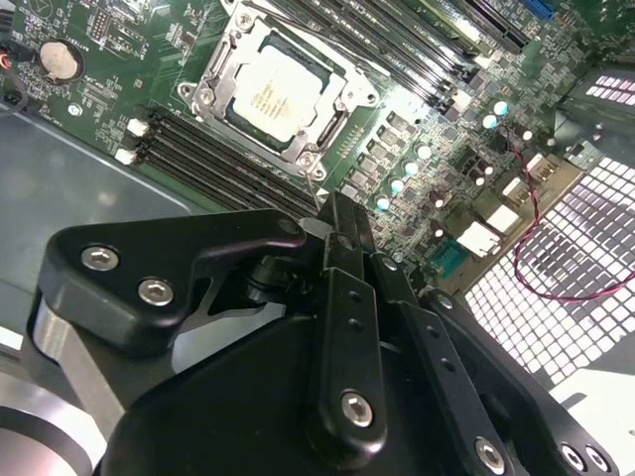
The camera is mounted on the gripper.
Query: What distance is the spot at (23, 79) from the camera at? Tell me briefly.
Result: I'd say 9.2 inches.
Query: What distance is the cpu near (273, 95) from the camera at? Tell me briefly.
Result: I'd say 9.0 inches.
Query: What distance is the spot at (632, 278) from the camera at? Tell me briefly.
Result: I'd say 6.5 inches.
